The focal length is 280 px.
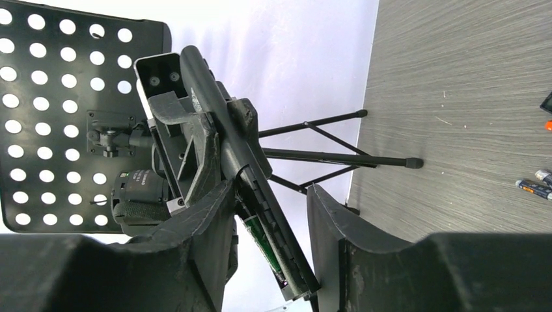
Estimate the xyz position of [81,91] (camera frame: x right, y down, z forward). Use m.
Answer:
(-0.334, -0.112, 0.475)

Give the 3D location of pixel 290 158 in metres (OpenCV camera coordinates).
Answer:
(0.022, 0.003, 0.485)

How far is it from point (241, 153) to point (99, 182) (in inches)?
19.65

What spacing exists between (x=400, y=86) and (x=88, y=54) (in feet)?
1.815

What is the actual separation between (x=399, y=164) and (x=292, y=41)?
1.307ft

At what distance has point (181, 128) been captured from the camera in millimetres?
208

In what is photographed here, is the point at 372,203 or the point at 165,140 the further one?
the point at 372,203

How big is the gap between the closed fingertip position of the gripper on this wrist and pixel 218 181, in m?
0.037

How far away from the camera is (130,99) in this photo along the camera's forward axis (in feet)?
1.619

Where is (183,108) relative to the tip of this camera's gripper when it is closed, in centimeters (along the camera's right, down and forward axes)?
(-6.6, -5.2, 5.8)

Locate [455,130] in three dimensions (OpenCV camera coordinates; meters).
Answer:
(0.252, -0.038, 0.396)

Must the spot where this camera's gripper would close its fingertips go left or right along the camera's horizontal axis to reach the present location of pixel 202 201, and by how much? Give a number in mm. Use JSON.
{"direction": "left", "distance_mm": 26}

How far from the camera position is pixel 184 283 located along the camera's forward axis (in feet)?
0.201

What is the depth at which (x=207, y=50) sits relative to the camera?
0.628m

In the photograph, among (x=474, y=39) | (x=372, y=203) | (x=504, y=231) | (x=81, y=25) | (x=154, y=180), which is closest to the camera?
(x=154, y=180)

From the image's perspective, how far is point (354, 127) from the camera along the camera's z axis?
2.203ft

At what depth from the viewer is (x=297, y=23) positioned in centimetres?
67.0

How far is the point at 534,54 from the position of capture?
305 millimetres

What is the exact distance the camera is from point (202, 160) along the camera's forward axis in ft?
0.496

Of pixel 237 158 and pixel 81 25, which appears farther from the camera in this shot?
pixel 81 25

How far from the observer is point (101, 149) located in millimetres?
501

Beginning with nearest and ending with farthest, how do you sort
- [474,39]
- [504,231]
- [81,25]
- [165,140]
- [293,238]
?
[293,238]
[165,140]
[504,231]
[474,39]
[81,25]

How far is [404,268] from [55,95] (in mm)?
594

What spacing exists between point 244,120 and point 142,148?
42.0 cm

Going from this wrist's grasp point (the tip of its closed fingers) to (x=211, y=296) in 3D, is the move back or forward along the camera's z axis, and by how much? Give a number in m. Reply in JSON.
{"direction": "back", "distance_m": 0.068}

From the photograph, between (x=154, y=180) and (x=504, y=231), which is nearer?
(x=154, y=180)

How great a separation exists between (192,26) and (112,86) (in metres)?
0.229
